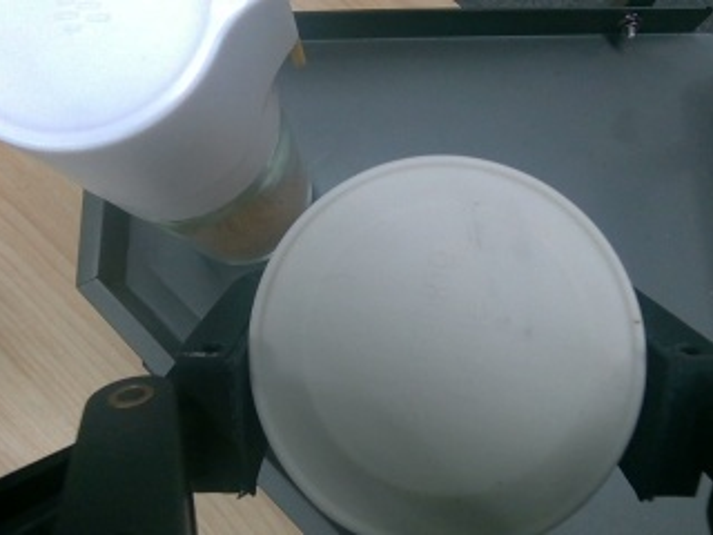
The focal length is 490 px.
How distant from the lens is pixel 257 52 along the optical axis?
0.109 metres

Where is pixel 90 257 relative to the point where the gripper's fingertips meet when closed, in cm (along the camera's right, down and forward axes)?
(-13.0, -1.3, 10.3)

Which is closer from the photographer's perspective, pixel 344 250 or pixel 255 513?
pixel 344 250

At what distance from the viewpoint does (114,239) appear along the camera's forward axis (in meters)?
0.224

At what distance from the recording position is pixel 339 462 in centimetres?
7.3

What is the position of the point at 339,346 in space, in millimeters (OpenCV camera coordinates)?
(-3, 12, 76)

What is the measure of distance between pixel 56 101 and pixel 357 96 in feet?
0.640

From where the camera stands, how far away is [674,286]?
9.80 inches

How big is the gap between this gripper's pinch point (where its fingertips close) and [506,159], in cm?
18.0

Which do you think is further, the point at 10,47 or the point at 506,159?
the point at 506,159

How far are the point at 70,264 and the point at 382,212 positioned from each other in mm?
407

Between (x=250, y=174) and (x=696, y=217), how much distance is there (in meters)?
0.242

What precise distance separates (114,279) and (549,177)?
0.225m

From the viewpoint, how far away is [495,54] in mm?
273

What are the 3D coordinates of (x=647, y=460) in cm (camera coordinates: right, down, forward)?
(4.6, 3.1, 7.4)

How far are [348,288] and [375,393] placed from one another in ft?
0.055

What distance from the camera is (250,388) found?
0.254 ft

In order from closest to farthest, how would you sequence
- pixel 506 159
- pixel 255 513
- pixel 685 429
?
pixel 685 429 → pixel 506 159 → pixel 255 513

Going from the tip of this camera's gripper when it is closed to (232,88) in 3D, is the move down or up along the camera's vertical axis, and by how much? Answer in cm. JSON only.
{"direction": "up", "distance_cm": 4.8}

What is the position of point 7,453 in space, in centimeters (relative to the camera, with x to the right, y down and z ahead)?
(-26.9, 14.4, 38.5)

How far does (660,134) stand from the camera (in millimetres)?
261

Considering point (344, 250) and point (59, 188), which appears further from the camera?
point (59, 188)

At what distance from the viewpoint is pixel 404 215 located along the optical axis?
8.0 cm

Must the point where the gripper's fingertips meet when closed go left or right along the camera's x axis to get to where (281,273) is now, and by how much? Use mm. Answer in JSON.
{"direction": "left", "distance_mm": 27}

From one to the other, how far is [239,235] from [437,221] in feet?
0.349

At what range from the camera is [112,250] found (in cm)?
22.3

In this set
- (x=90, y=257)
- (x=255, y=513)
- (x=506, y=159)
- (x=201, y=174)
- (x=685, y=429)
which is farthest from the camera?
(x=255, y=513)
